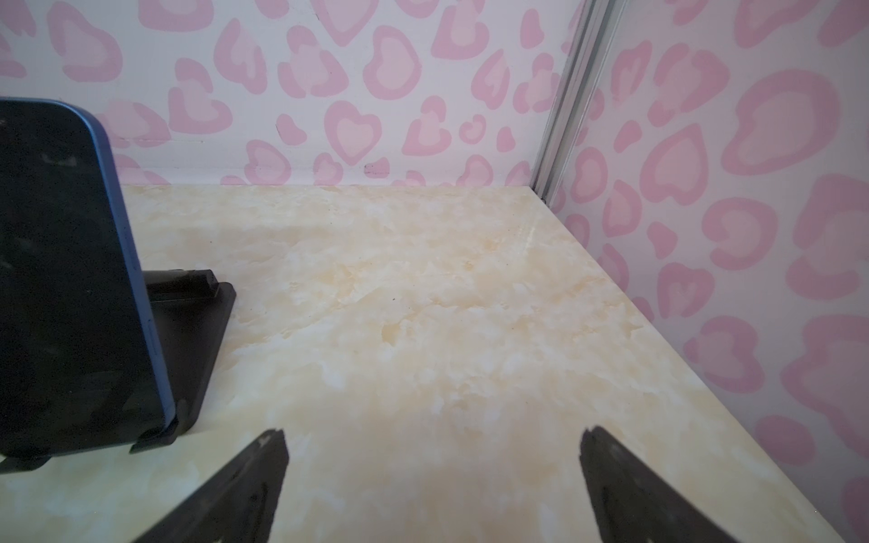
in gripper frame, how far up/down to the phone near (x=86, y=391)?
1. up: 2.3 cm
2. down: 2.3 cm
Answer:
2
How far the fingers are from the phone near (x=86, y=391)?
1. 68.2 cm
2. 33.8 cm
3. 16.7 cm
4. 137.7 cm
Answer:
3
